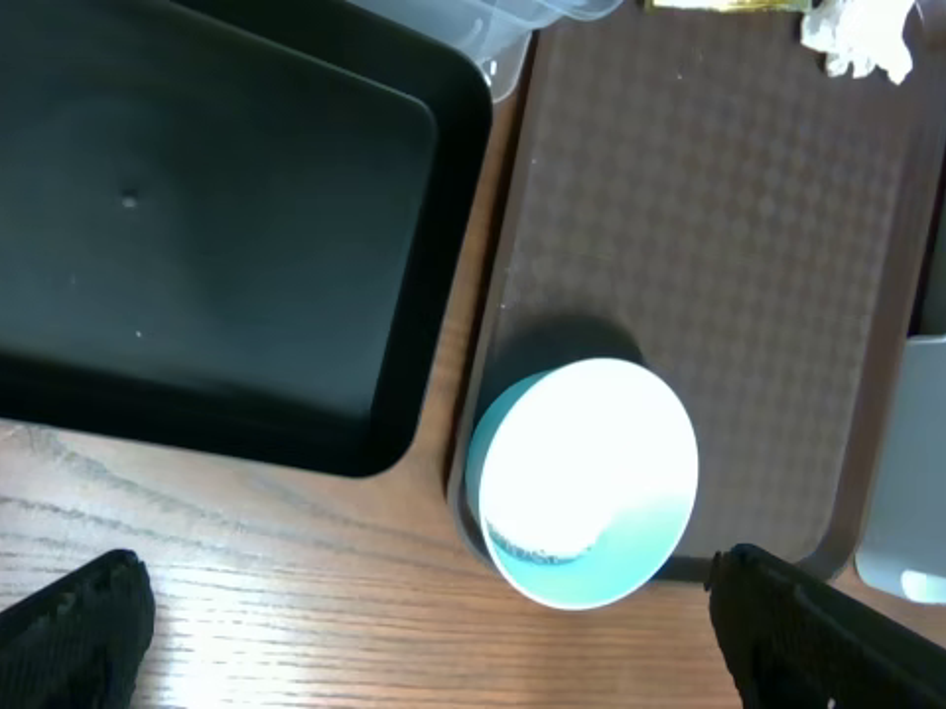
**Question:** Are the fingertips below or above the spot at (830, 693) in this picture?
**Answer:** Above.

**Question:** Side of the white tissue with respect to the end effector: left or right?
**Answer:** Right.

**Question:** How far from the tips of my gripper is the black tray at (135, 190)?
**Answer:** 9.1 inches.

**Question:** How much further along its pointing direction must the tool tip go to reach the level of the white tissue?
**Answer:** 13.0 inches.

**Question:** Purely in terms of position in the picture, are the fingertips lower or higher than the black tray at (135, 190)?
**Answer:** Lower.

